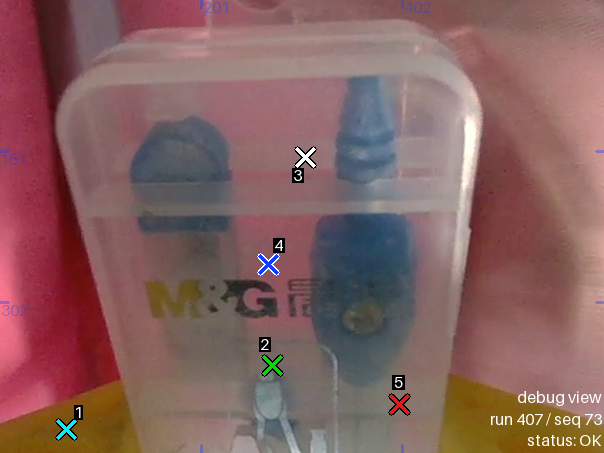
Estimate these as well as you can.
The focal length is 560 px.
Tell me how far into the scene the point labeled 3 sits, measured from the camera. 6.6 cm
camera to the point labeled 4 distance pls 7.0 cm
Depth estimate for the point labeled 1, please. 7.3 cm
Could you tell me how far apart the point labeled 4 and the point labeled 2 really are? 1.5 cm
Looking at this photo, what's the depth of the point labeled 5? 7.8 cm
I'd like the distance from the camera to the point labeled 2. 7.6 cm
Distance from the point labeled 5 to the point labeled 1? 4.4 cm
